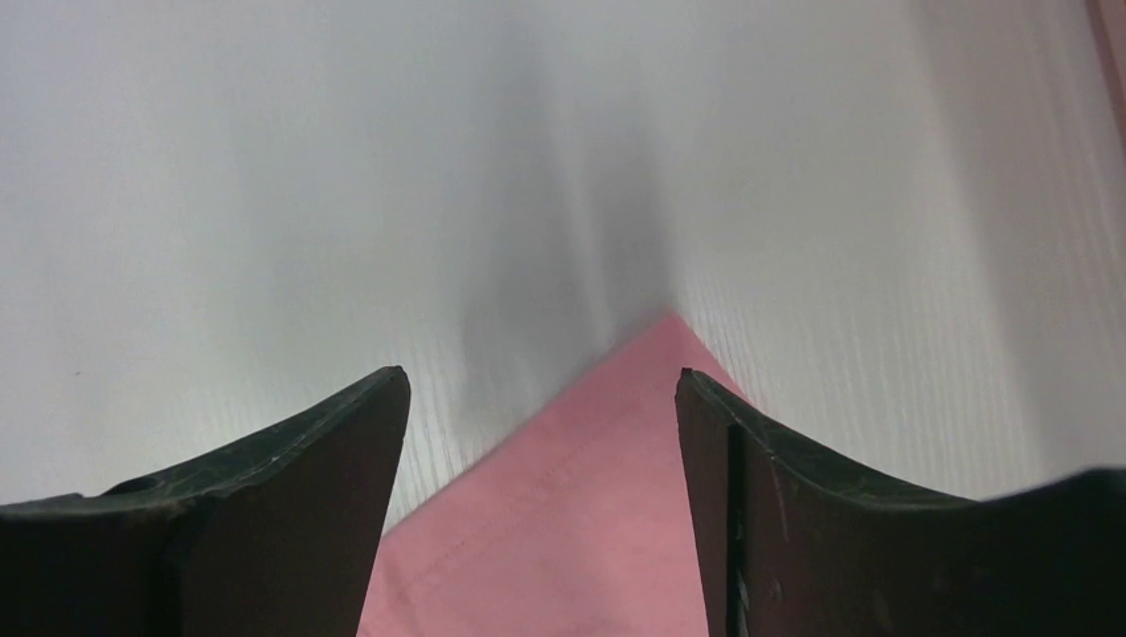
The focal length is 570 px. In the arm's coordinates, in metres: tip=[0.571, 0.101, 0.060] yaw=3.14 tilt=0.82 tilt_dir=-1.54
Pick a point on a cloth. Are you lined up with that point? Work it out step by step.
Cloth: pixel (545, 550)
Where the gripper would land, going straight down: (545, 364)
Error right in the picture ≈ -0.001 m
Error up in the picture ≈ -0.063 m
Picture right, in the arm's axes = (cos(yaw), sin(yaw)) = (cos(3.14), sin(3.14)) = (-1.000, 0.002)
Picture up, in the arm's axes = (-sin(yaw), cos(yaw)) = (-0.002, -1.000)
Move = error right × picture right + error up × picture up = -0.001 × (-1.000, 0.002) + (-0.063) × (-0.002, -1.000) = (0.001, 0.063) m
Target = tip + move = (0.571, 0.101) + (0.001, 0.063) = (0.572, 0.164) m
Distance to move = √(0.001² + 0.063²) = 0.063 m
Lined up (within 0.02 m)? 0.063 ≥ 0.02, so no
